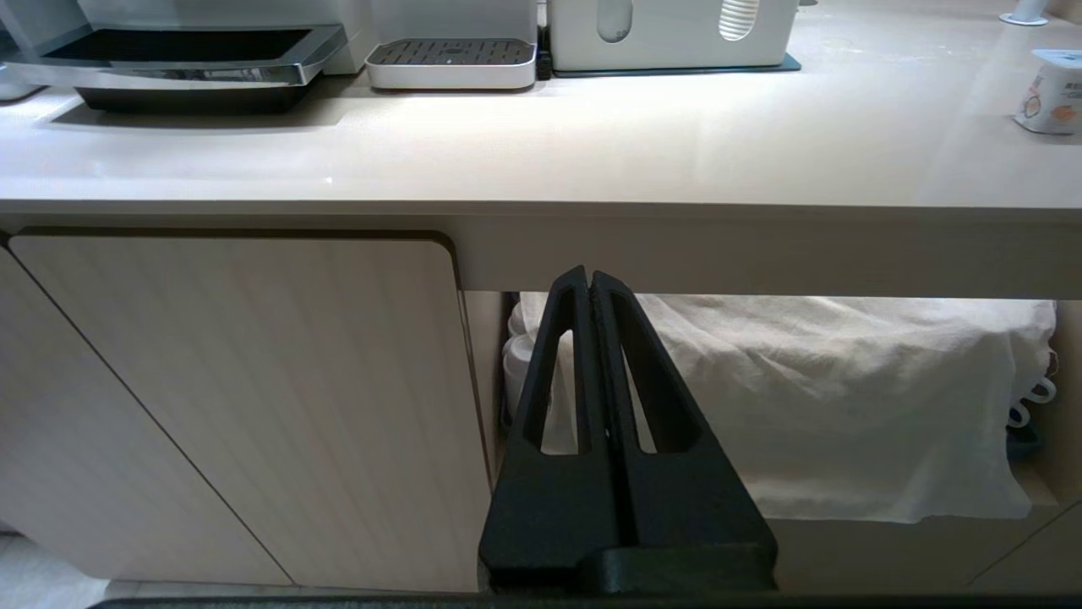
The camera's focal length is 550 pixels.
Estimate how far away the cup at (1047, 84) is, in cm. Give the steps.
Physical span: about 7.6 cm
Endpoints: (1046, 134), (1049, 49)
Apparent span = sqrt((1049 - 1046)^2 + (134 - 49)^2) = 85 px
Depth = focal length * physical span / apparent span = 550 * 7.6 / 85 = 49.2 cm
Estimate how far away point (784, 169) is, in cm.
47.8
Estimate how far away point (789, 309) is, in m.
0.784
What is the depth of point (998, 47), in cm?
69.9
